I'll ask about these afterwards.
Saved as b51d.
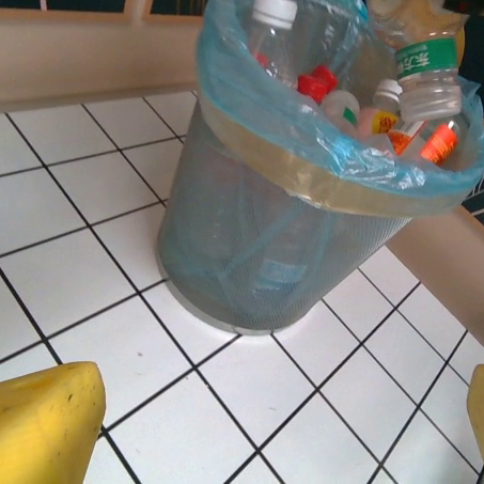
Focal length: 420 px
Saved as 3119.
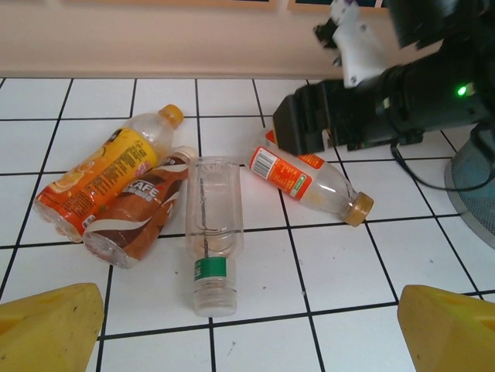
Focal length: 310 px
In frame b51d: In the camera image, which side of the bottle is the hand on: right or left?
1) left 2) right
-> 1
